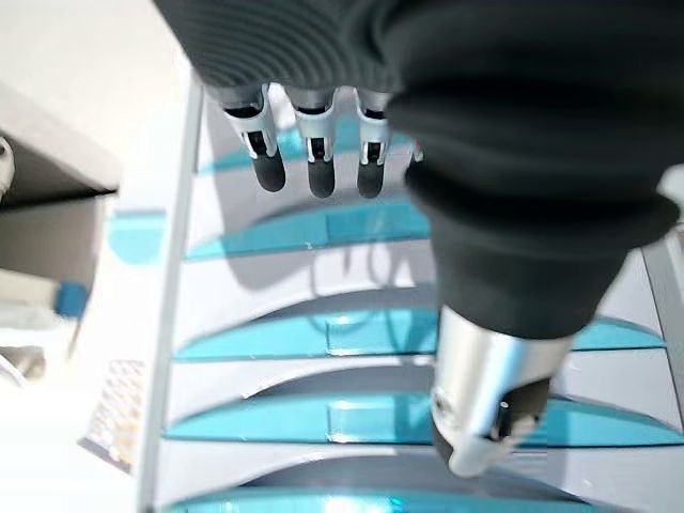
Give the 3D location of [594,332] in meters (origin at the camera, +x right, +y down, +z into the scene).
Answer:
(0.198, 0.039, 0.256)

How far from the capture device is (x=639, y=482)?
0.22 m

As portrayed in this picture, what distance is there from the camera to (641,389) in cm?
23.8

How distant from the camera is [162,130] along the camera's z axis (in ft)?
1.92

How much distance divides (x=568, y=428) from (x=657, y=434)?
5.6 cm

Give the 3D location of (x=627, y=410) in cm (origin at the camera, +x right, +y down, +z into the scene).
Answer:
(20.7, 9.1, 23.6)

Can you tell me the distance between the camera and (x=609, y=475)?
0.735 feet

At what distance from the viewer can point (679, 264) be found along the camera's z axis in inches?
10.26

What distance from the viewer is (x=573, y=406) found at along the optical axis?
0.24 m

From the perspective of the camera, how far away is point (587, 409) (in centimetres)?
23.8

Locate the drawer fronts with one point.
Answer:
(322,224)

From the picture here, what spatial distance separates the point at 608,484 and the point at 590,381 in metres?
0.07

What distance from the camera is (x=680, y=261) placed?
261mm
